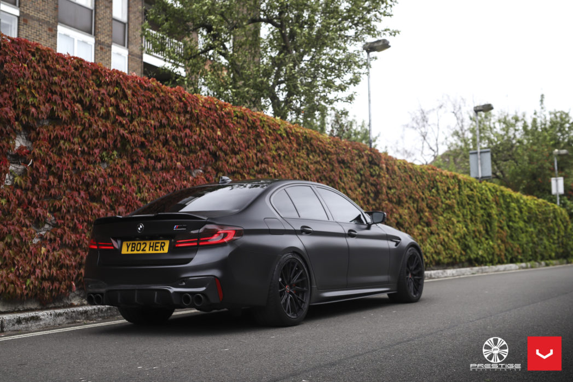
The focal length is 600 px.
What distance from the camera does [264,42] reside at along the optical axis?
2341 centimetres

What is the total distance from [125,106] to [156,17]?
16492 millimetres

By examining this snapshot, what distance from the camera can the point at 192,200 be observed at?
6.35 m

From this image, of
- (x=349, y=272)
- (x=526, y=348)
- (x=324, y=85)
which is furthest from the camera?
(x=324, y=85)

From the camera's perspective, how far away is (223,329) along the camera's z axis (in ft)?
19.9

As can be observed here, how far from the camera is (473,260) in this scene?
18.4m

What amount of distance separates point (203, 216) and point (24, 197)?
2674 mm

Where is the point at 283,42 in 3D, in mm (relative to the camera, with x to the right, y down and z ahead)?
(-126, -5700, 22844)

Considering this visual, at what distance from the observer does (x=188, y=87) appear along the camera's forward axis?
74.6 feet

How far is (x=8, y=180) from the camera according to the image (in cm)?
694

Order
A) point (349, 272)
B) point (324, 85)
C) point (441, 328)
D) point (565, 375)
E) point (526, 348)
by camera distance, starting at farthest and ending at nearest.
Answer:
point (324, 85)
point (349, 272)
point (441, 328)
point (526, 348)
point (565, 375)

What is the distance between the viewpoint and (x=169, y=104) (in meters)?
8.95

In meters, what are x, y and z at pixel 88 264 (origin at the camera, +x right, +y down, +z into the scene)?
(-1.98, 0.74, 5.96)

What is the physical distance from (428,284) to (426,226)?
3977 mm

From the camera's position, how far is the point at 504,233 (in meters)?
20.5

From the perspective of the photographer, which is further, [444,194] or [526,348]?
[444,194]

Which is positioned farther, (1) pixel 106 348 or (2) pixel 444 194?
(2) pixel 444 194

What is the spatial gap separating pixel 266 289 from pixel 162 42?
65.0 ft

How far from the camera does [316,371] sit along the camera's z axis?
13.3ft

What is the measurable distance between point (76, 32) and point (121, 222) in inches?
801

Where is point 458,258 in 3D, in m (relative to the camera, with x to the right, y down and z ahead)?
(5.00, 1.95, 17.31)

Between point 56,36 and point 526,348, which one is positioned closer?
point 526,348

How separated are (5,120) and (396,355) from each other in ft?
16.8
